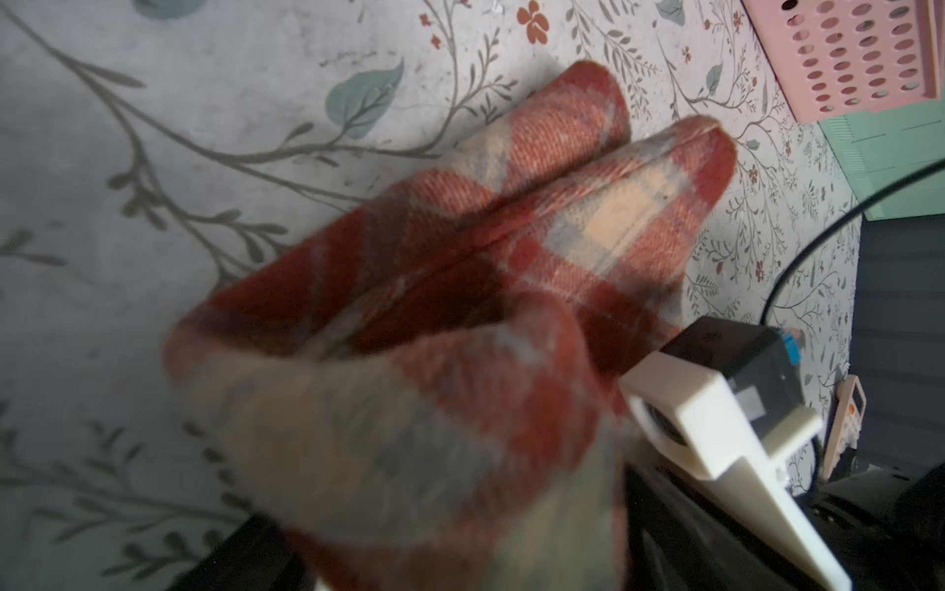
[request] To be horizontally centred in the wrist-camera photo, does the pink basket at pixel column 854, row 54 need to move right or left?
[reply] left
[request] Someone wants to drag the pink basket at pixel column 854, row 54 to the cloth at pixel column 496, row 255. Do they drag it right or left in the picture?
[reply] left
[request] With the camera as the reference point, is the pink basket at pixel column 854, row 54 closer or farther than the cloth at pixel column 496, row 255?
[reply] farther
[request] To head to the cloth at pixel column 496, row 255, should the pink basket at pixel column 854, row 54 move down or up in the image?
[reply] down
